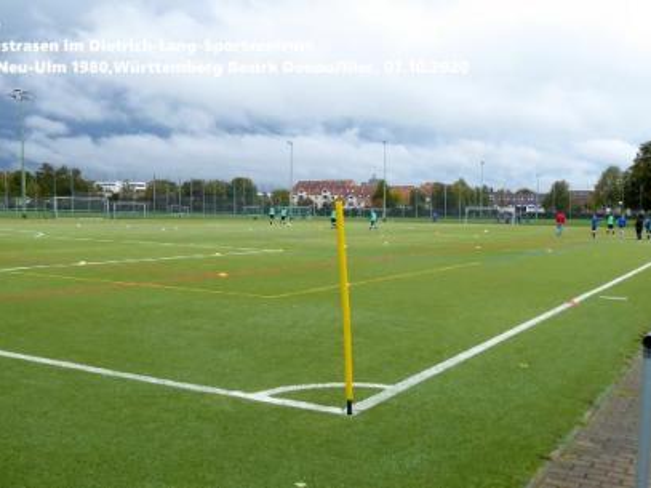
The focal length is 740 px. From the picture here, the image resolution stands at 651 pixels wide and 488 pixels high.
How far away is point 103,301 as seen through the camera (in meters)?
12.3

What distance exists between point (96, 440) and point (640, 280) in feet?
51.1

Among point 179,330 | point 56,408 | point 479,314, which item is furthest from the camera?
point 479,314

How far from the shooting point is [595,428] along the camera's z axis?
5708 millimetres

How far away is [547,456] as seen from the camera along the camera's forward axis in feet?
16.4

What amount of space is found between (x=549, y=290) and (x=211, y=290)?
6.83 m

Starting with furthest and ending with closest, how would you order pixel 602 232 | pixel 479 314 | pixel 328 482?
pixel 602 232, pixel 479 314, pixel 328 482

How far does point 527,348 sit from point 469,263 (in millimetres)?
13907

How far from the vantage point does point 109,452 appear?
4950 millimetres

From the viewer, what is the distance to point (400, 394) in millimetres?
6512

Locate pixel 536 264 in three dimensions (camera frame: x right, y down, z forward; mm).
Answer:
(6428, 633, 22169)

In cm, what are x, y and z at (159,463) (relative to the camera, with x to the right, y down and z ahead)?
(-107, 141, 476)

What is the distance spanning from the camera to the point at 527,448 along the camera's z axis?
16.8ft

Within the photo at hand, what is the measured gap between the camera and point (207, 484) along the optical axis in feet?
14.5

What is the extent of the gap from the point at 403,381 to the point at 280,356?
5.43ft

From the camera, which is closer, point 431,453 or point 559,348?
point 431,453

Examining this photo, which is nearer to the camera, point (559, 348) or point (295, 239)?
point (559, 348)

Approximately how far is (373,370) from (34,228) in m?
40.5

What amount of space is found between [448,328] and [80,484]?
6.42 meters

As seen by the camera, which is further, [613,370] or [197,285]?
[197,285]

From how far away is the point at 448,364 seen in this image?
7769 millimetres

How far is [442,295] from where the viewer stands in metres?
13.9

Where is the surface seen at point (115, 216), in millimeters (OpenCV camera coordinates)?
(-21609, -2806, 76716)
